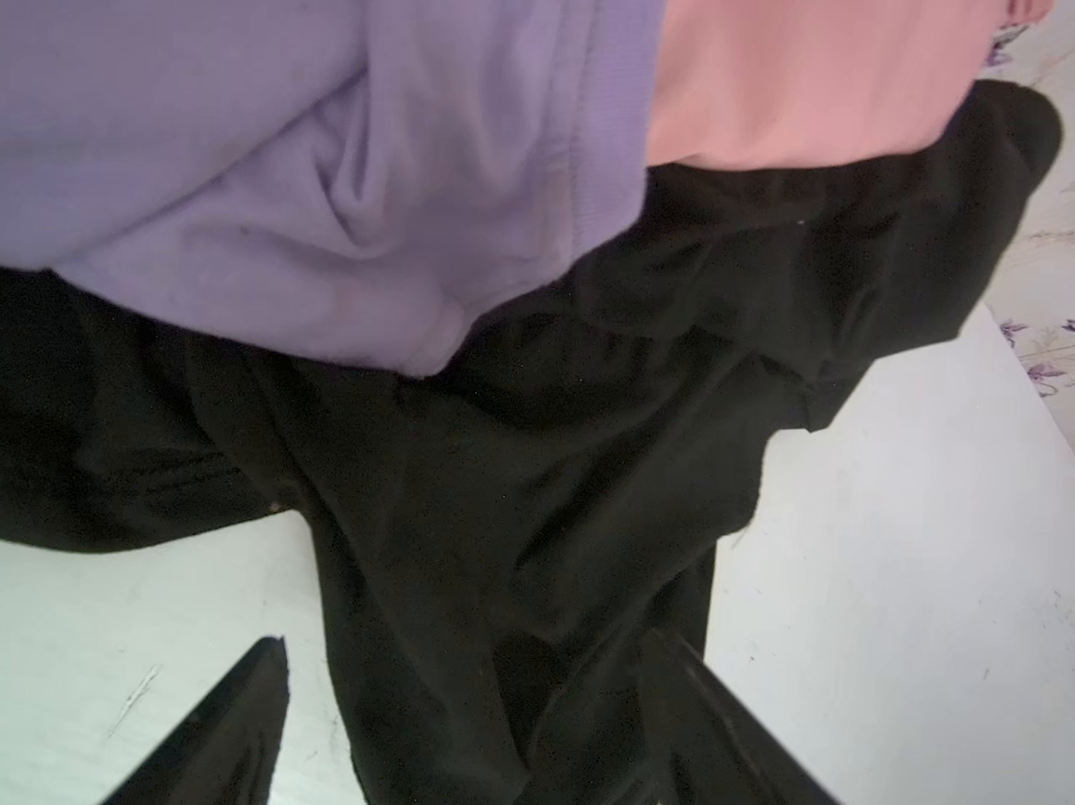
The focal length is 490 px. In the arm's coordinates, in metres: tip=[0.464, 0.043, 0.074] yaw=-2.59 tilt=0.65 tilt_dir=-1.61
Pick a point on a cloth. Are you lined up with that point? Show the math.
Cloth: at (460, 519)
Spot straight below the gripper: (416, 609)
Error right in the image ≈ 0.020 m
Error up in the image ≈ 0.015 m
Image right, in the arm's axes = (cos(yaw), sin(yaw)) = (cos(-2.59), sin(-2.59)) = (-0.852, -0.524)
Image up, in the arm's axes = (-sin(yaw), cos(yaw)) = (0.524, -0.852)
Move = error right · image right + error up · image up = 0.020 · (-0.852, -0.524) + 0.015 · (0.524, -0.852) = (-0.009, -0.023) m
Target = tip + move = (0.464, 0.043) + (-0.009, -0.023) = (0.455, 0.020) m
Distance to move = √((-0.009)² + (-0.023)²) = 0.025 m
Lined up (within 0.02 m)? 0.025 ≥ 0.02, so no
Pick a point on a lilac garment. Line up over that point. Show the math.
Lilac garment: at (231, 141)
Spot straight below the gripper: (416, 609)
Error right in the image ≈ -0.043 m
Error up in the image ≈ 0.090 m
Image right, in the arm's axes = (cos(yaw), sin(yaw)) = (cos(-2.59), sin(-2.59)) = (-0.852, -0.524)
Image up, in the arm's axes = (-sin(yaw), cos(yaw)) = (0.524, -0.852)
Move = error right · image right + error up · image up = -0.043 · (-0.852, -0.524) + 0.090 · (0.524, -0.852) = (0.084, -0.054) m
Target = tip + move = (0.464, 0.043) + (0.084, -0.054) = (0.548, -0.011) m
Distance to move = √(0.084² + (-0.054)²) = 0.100 m
Lined up before moving (within 0.02 m)? 0.100 ≥ 0.02, so no
